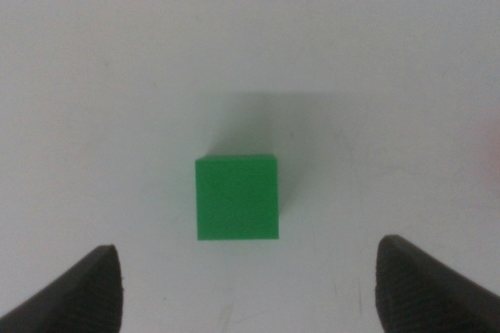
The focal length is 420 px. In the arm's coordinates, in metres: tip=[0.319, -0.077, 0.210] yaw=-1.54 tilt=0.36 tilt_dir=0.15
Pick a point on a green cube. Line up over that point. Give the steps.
Green cube: at (238, 196)
Spot straight below the gripper: (258, 210)
Error right in the picture ≈ -0.012 m
Error up in the picture ≈ 0.008 m
Picture right, in the arm's axes = (cos(yaw), sin(yaw)) = (cos(-1.54), sin(-1.54)) = (0.031, -1.000)
Picture up, in the arm's axes = (-sin(yaw), cos(yaw)) = (1.000, 0.031)
Move = error right · picture right + error up · picture up = -0.012 · (0.031, -1.000) + 0.008 · (1.000, 0.031) = (0.008, 0.012) m
Goal = tip + move = (0.319, -0.077) + (0.008, 0.012) = (0.327, -0.065) m
Length of the move = √(0.008² + 0.012²) = 0.014 m
Already lined up (within 0.02 m)? 0.014 < 0.02, so yes
